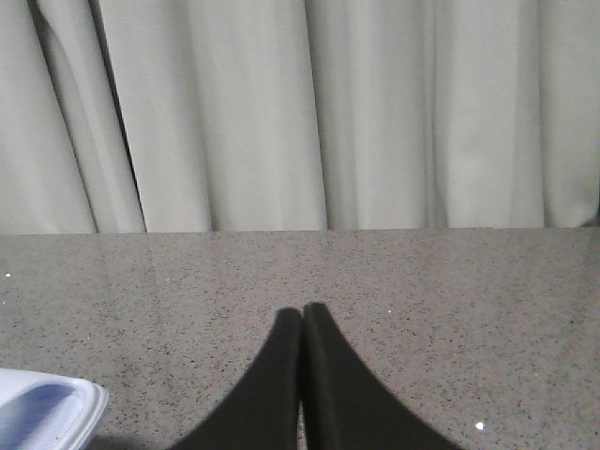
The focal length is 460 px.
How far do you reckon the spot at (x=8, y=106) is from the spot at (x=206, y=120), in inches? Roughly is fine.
~10 inches
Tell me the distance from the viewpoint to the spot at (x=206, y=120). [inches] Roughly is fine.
~24 inches
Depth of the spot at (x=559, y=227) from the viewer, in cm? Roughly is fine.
~61 centimeters
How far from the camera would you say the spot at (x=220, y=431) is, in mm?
~65 millimeters
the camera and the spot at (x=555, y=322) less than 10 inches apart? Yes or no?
no
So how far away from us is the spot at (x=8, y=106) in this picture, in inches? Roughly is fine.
~24 inches
